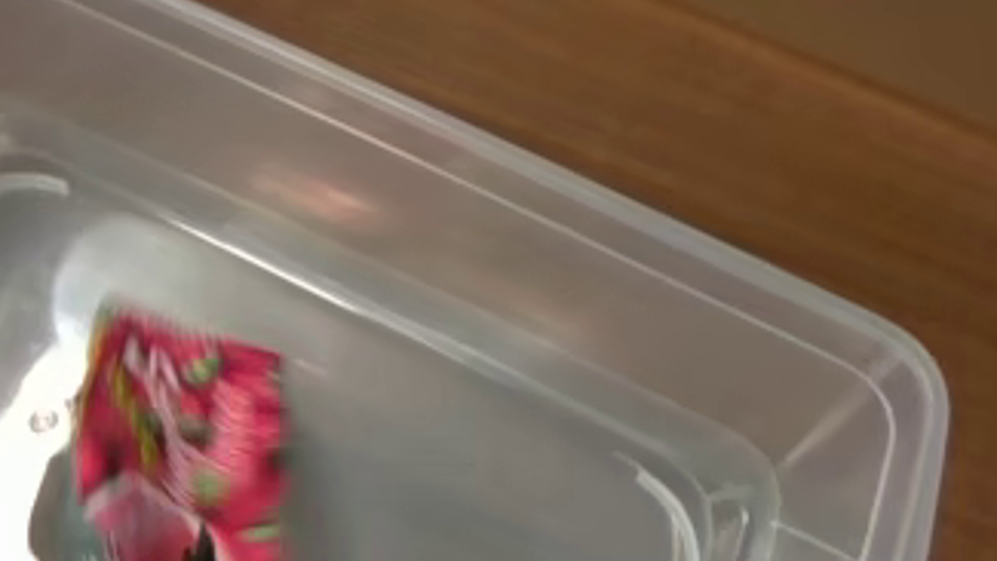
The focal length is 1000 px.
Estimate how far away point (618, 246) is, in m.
0.25
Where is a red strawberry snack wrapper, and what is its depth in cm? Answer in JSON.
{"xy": [179, 430], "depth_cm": 29.3}
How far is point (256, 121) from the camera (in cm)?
29.0
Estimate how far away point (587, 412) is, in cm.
32.5
